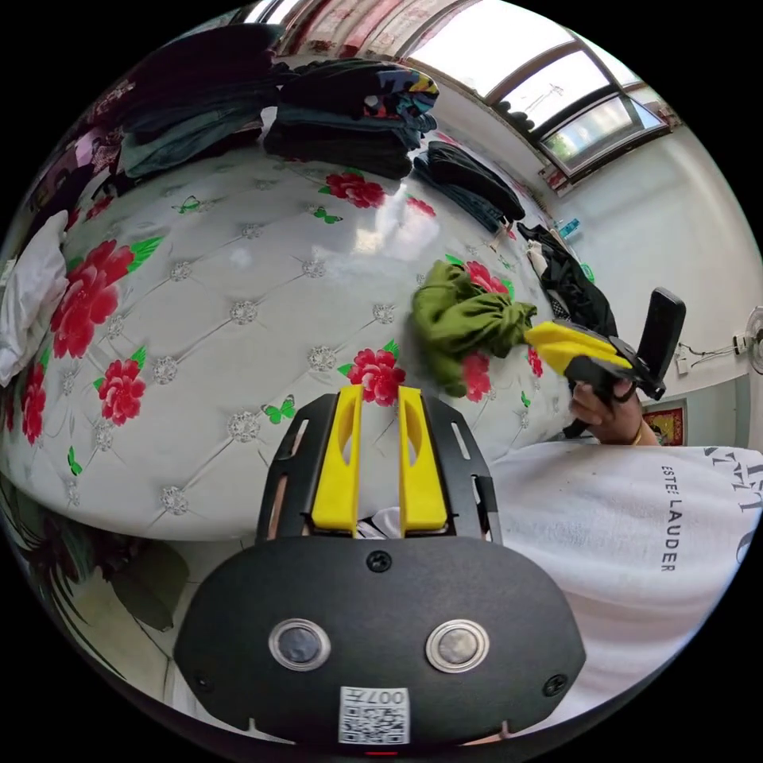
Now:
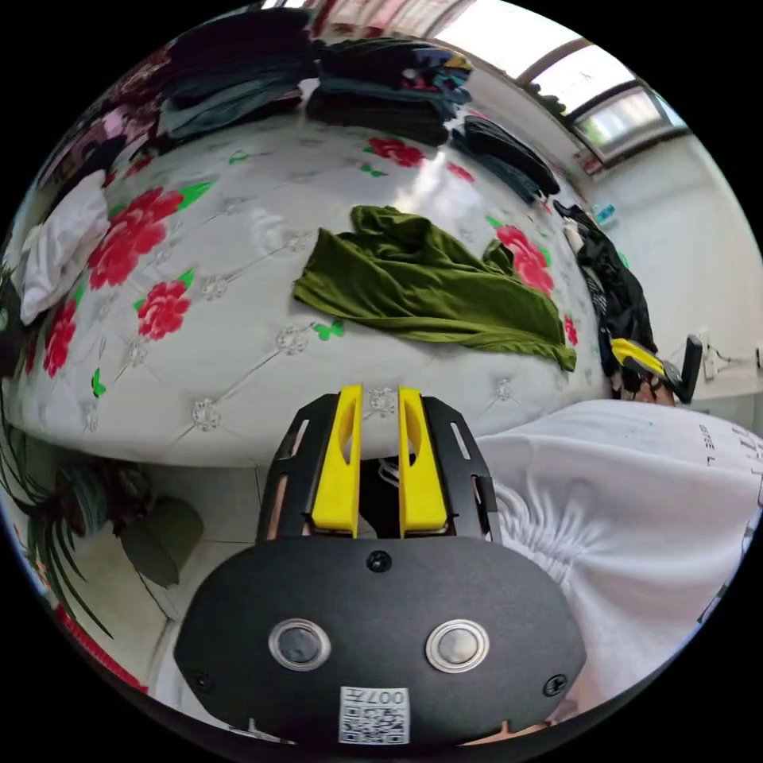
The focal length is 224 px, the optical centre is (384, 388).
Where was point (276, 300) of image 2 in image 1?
[226, 382]
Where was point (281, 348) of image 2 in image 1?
[235, 435]
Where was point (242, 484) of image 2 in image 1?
hidden
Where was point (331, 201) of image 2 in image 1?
[281, 258]
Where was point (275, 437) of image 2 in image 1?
[246, 516]
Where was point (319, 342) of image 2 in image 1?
[271, 425]
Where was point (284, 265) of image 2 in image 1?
[233, 340]
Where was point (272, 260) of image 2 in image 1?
[220, 335]
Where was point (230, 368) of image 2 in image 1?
[191, 456]
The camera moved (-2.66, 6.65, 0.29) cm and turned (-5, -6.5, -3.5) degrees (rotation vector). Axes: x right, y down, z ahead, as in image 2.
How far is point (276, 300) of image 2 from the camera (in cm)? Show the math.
Match in image 1: (226, 382)
Lens distortion: too large to triangulate
Estimated depth ≈ 23.4 cm
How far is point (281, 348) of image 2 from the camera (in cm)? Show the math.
Match in image 1: (235, 435)
Lens distortion: too large to triangulate
Estimated depth ≈ 23.1 cm
